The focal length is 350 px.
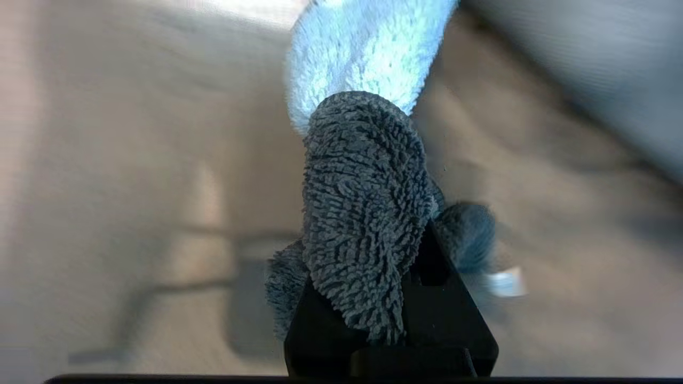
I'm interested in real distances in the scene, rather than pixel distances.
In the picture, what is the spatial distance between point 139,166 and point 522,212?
255 millimetres

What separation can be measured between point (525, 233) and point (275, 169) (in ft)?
0.595

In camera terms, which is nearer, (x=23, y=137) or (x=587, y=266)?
(x=23, y=137)

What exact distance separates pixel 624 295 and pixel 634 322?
0.029 metres

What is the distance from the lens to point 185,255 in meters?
0.231

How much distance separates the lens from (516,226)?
0.246 m

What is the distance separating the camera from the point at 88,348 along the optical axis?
0.242 meters

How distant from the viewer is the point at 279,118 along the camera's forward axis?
8.39 inches

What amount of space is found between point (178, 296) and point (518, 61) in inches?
10.67

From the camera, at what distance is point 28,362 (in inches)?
9.41

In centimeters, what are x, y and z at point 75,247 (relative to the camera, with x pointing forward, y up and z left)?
(22.1, -3.2, 17.1)

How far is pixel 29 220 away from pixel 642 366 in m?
0.466

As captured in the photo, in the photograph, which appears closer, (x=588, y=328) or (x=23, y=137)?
(x=23, y=137)

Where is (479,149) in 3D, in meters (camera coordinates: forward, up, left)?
(0.229, 0.032, -0.090)

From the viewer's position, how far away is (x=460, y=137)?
0.225 meters

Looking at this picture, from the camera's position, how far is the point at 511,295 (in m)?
0.261

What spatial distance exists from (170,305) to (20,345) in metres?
0.102

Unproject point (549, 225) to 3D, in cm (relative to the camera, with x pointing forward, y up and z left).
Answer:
(24.8, -2.0, -14.8)

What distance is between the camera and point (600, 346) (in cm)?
28.0

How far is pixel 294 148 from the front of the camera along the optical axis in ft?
0.720

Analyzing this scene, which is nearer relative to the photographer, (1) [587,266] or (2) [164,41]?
(2) [164,41]
